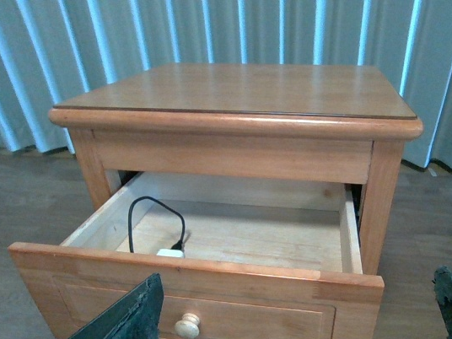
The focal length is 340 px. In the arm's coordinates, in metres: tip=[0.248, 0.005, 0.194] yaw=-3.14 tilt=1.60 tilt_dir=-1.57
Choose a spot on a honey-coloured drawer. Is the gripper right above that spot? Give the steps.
Honey-coloured drawer: at (198, 316)
Where the gripper would land: below the image
Error right in the image ≈ -0.084 m
Error up in the image ≈ 0.171 m
Image right, in the arm's axes = (cos(yaw), sin(yaw)) = (cos(-3.14), sin(-3.14)) = (-1.000, -0.002)
Image up, in the arm's axes = (-sin(yaw), cos(yaw)) = (0.002, -1.000)
Move = error right · image right + error up · image up = -0.084 · (-1.000, -0.002) + 0.171 · (0.002, -1.000) = (0.084, -0.171) m
New position = tip + move = (0.248, 0.005) + (0.084, -0.171) = (0.332, -0.166) m
Distance to move = √(0.084² + (-0.171)²) = 0.191 m
Lined up (within 0.02 m)? 0.191 ≥ 0.02, so no
